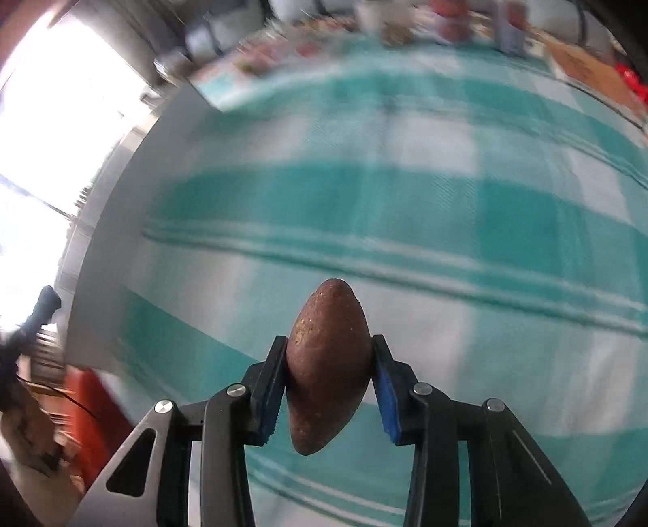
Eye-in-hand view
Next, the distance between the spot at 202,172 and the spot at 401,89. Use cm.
about 27 cm
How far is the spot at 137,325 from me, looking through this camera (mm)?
about 241 mm
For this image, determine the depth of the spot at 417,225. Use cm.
about 16 cm
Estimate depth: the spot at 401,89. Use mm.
about 212 mm
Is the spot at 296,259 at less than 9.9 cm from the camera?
no
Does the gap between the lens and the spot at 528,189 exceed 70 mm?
yes
